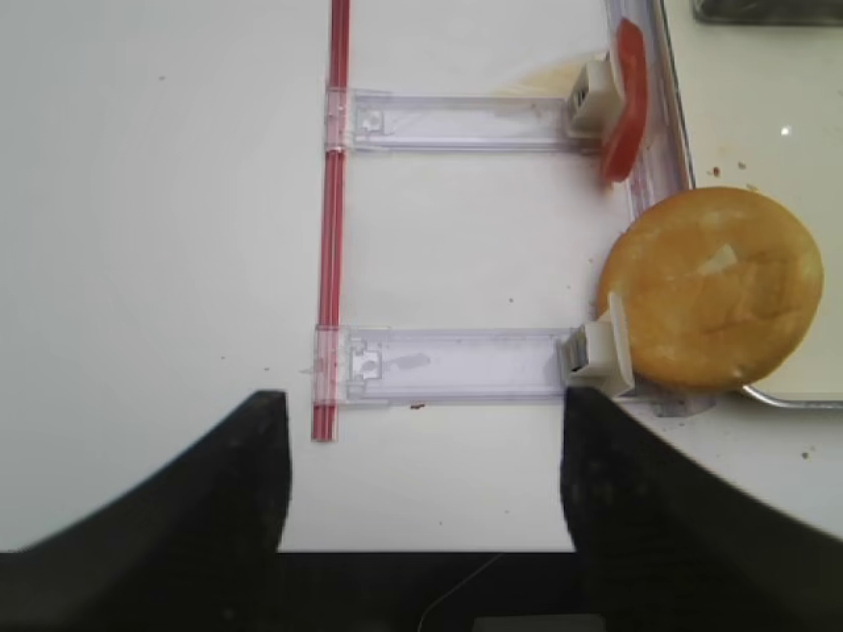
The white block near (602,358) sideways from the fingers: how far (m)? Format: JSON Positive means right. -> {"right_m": 0.077}
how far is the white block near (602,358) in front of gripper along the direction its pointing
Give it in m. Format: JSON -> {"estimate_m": 0.141}
